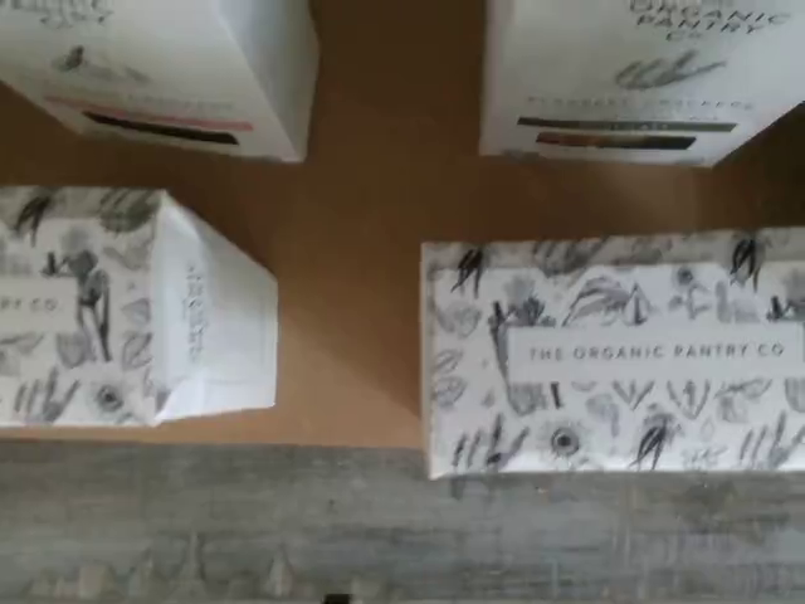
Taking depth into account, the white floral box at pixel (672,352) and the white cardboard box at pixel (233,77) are 187 millimetres apart.
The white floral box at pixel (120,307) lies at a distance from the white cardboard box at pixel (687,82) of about 219 millimetres.
